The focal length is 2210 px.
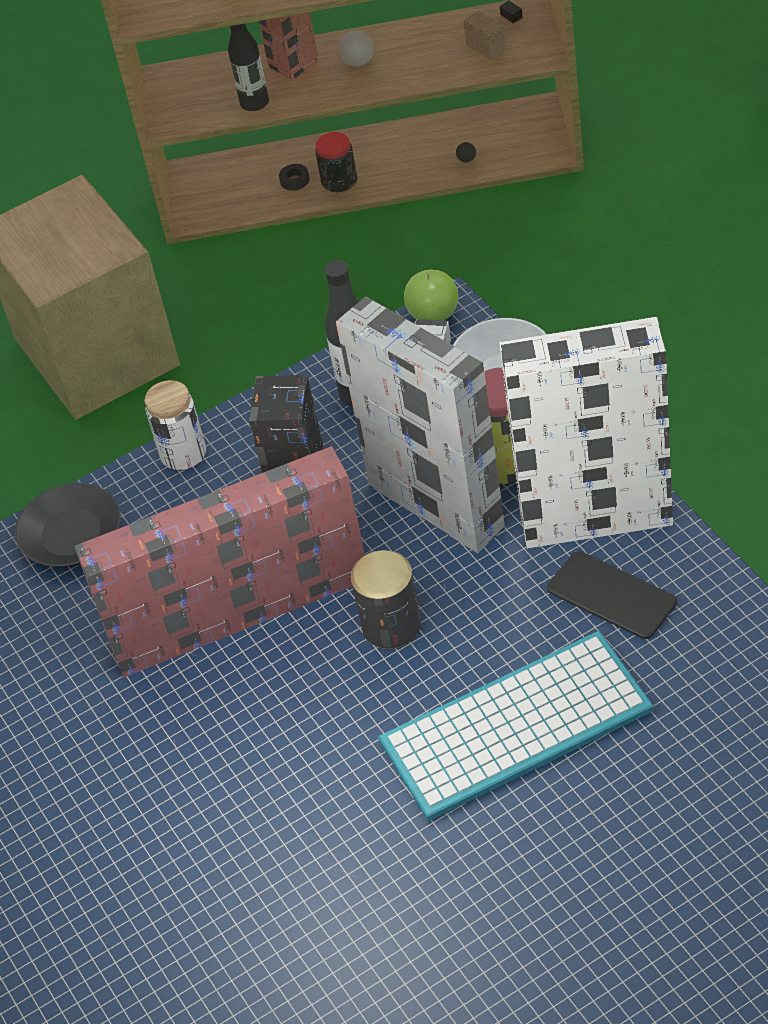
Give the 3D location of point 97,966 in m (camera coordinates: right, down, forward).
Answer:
(-0.322, 0.511, 2.489)

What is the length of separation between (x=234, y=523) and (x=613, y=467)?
0.47 m

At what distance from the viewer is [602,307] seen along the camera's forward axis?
4.38 meters

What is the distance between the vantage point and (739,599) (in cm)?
270.4

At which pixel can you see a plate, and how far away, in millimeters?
(65, 522), 2918 millimeters

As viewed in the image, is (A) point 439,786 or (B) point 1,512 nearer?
(A) point 439,786

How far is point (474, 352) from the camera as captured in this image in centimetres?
300.7

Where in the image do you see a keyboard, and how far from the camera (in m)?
(514, 725), 2.606 m

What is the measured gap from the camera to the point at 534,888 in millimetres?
2482

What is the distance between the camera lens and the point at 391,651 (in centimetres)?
272.0

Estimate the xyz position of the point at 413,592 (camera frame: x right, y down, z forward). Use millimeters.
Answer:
(36, 97, 2676)

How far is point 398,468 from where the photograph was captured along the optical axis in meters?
2.80

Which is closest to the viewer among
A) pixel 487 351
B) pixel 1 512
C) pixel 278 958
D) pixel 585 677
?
pixel 278 958

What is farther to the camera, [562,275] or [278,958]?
[562,275]

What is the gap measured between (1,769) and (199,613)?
0.998 feet

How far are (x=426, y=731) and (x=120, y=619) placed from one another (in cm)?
39.3

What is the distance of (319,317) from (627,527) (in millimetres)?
1779

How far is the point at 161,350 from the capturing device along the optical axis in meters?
4.36

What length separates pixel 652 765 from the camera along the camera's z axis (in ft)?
8.42
